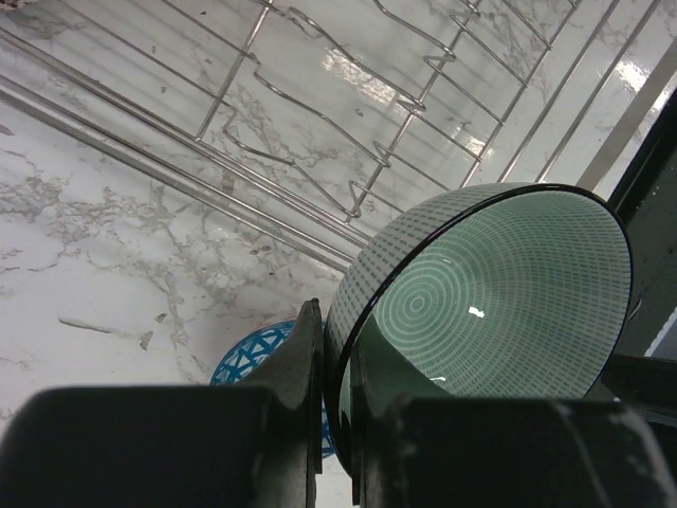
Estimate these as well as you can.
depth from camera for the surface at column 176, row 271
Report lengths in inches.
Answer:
The depth is 11.5 inches.
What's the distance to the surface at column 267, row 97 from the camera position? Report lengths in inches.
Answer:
That's 10.7 inches.
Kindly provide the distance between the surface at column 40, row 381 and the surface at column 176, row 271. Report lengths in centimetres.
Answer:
About 12.5 centimetres, straight-line.
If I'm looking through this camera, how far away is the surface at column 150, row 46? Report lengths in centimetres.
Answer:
Maybe 24.7 centimetres.
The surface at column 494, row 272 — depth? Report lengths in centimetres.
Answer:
The depth is 16.7 centimetres.
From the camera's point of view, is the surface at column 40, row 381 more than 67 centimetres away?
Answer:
no
